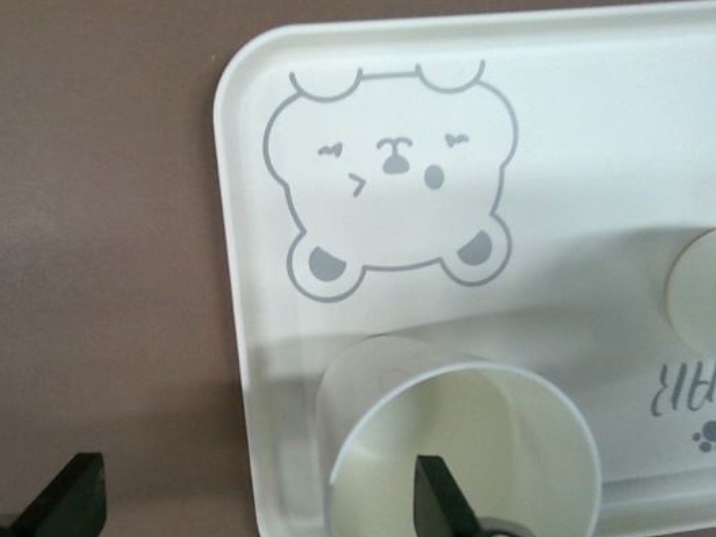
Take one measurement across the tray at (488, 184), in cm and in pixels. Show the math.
Actual size ≈ 18.6 cm
Edge pixels: (235, 309), (665, 283)
Apparent size = √((665 − 235)² + (309 − 283)²) = 431 px
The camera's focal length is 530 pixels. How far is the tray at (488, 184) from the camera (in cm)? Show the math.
Depth = focal length × actual size / apparent size = 530 × 18.6 / 431 = 22.9 cm
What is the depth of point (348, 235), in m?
0.212
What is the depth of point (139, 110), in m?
0.202
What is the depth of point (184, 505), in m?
0.221
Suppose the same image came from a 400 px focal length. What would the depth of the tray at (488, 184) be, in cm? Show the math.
Depth = focal length × actual size / apparent size = 400 × 18.6 / 431 = 17.3 cm
